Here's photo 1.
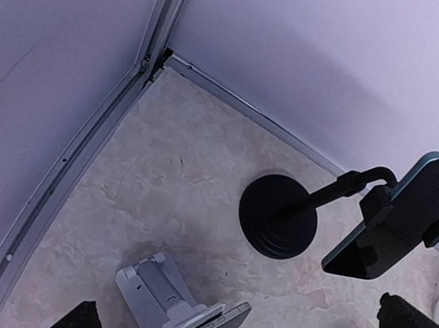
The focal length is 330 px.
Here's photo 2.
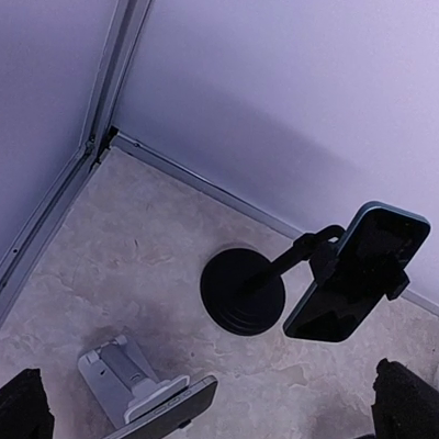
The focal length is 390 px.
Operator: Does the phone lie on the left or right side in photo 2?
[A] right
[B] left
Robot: [A] right
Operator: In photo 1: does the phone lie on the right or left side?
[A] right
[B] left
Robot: [A] right
